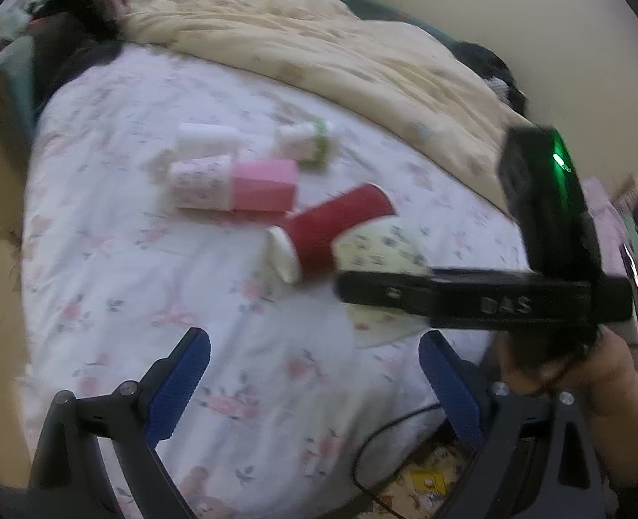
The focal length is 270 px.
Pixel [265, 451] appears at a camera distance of 0.19 m.
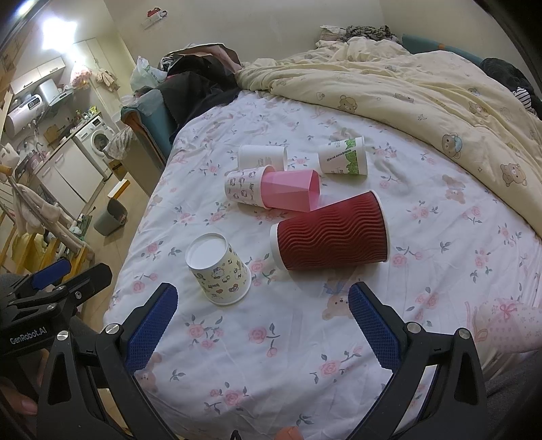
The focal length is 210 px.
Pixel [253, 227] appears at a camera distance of 0.33 m.
